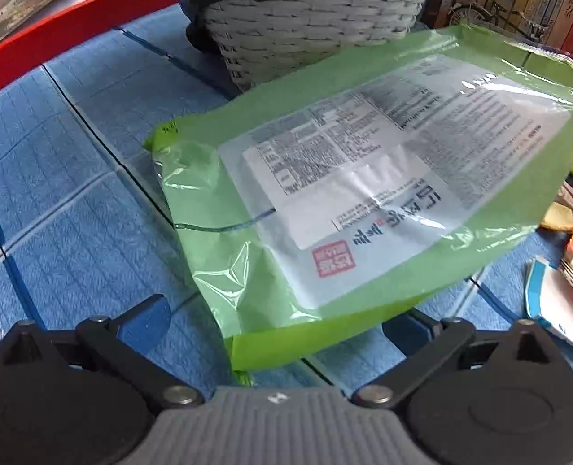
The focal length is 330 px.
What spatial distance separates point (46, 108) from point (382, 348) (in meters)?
0.35

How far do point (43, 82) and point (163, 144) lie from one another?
222 millimetres

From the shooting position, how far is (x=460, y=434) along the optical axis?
42mm

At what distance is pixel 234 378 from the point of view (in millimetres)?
158

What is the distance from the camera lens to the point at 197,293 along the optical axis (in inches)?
7.08

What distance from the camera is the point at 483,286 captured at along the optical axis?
0.19 meters

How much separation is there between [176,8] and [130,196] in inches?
12.07

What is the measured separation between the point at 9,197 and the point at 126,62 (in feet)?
0.59

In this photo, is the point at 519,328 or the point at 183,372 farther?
the point at 183,372

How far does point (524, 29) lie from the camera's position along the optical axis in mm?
299

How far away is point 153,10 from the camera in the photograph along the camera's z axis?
363 millimetres

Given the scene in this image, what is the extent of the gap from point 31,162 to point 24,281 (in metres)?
0.11

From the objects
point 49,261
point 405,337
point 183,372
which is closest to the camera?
point 405,337

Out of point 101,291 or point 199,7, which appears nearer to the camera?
point 101,291

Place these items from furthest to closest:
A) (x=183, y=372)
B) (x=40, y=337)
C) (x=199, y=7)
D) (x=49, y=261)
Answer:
(x=199, y=7)
(x=49, y=261)
(x=183, y=372)
(x=40, y=337)

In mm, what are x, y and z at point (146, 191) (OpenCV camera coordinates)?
(-94, -27, 210)

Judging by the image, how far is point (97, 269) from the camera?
0.18 meters

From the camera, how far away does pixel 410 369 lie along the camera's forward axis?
0.07 meters

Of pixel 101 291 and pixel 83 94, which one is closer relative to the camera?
pixel 101 291

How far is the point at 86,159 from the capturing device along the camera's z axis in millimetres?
219

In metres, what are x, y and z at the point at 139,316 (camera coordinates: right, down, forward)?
(-0.050, 0.029, 0.104)

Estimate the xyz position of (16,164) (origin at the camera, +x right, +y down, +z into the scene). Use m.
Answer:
(-0.232, -0.056, 0.214)

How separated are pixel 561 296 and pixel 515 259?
4.9 cm
